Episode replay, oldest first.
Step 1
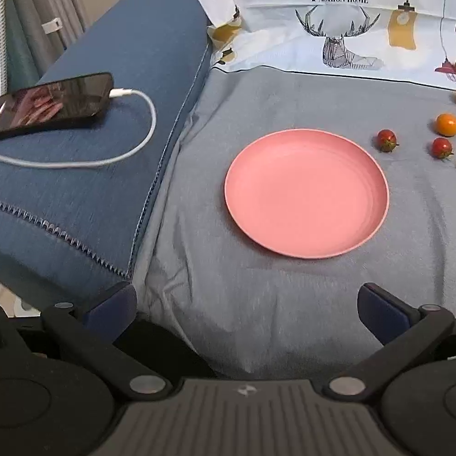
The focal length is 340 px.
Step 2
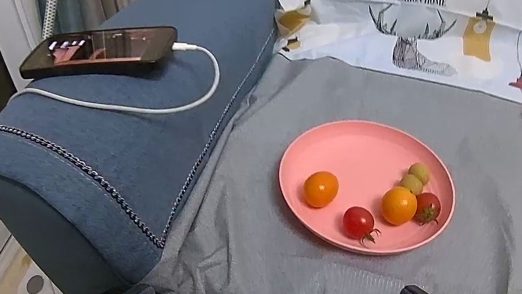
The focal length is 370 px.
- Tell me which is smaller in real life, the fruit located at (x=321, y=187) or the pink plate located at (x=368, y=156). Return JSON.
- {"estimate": "fruit"}
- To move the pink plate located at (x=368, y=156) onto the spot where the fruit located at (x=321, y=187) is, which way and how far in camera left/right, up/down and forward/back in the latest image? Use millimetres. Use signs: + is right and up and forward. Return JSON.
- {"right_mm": -66, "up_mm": -41, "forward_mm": -63}
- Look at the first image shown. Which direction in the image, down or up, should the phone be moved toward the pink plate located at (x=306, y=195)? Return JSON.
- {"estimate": "down"}
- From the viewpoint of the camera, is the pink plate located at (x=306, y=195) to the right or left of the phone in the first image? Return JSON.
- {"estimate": "right"}
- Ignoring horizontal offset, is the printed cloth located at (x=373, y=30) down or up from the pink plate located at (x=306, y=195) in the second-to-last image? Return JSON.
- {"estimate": "up"}
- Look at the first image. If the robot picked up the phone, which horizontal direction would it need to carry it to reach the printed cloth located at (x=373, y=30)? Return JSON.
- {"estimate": "right"}
